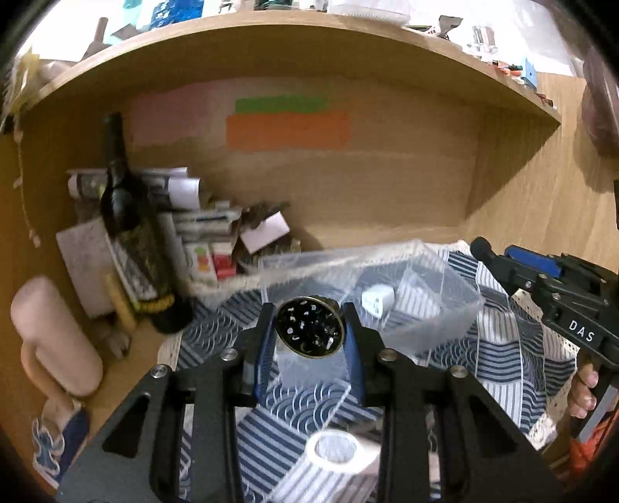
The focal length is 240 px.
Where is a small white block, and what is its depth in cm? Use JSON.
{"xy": [377, 300], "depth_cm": 29.7}
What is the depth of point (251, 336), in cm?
9.1
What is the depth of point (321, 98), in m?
0.323
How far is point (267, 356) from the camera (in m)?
0.088
